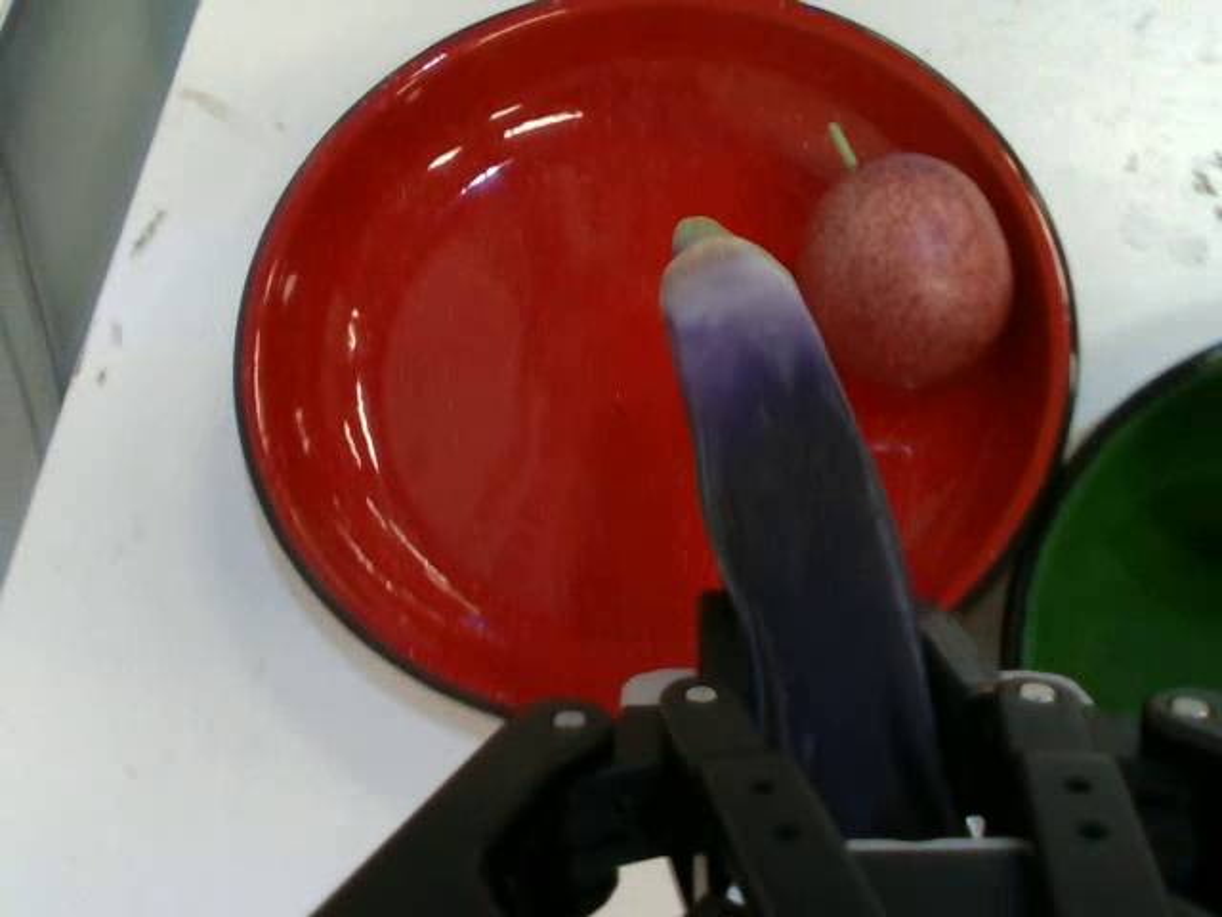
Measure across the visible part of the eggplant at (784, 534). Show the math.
Real size ~ 2.6 cm
Opposite edges: (717, 553), (886, 506)
Size in pixels = sqrt((886 - 717)**2 + (553 - 506)**2) = 175 px
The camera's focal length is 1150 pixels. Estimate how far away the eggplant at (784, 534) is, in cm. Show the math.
Distance = focal length * real size / size in pixels = 1150 * 2.6 / 175 = 17.1 cm
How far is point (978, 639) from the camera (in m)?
0.32
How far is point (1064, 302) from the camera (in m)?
0.33
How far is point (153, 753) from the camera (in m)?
0.34
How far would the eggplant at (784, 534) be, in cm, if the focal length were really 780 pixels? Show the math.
Distance = focal length * real size / size in pixels = 780 * 2.6 / 175 = 11.6 cm
